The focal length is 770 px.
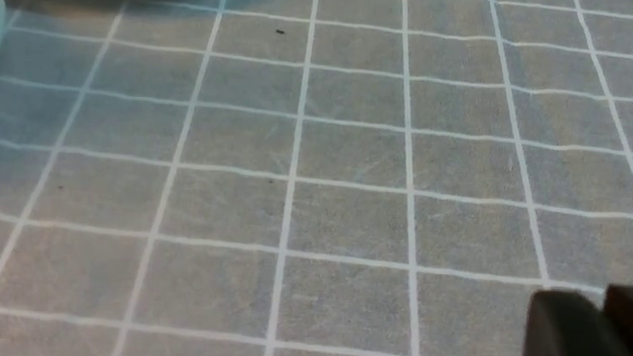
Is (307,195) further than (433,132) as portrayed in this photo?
No

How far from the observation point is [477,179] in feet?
1.061

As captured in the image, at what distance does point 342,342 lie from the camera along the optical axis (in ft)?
0.858

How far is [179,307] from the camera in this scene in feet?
0.870

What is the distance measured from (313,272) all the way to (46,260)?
0.094 m

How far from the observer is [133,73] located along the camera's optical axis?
0.352 metres

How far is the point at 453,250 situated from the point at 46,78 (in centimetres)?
19.4

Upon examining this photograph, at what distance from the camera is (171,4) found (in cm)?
39.5

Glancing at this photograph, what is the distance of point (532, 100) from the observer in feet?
1.194

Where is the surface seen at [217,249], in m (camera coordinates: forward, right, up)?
(0.284, -0.036, -0.026)

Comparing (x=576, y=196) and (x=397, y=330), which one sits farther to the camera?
(x=576, y=196)

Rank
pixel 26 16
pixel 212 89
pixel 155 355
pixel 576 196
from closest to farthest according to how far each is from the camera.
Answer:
pixel 155 355 → pixel 576 196 → pixel 212 89 → pixel 26 16

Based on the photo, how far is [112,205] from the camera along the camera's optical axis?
0.295m

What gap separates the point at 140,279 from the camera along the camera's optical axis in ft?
0.892

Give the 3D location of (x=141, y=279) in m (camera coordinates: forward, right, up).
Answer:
(0.272, -0.061, -0.036)

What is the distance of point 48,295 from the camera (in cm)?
26.5

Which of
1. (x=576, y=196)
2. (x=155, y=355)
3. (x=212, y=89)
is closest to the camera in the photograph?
(x=155, y=355)

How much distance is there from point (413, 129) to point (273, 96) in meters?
0.065

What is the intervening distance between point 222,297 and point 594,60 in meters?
0.235

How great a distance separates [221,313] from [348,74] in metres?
0.147

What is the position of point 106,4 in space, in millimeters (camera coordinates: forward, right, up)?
(390, -107, 88)

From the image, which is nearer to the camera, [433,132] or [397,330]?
[397,330]

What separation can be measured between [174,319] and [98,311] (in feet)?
0.084
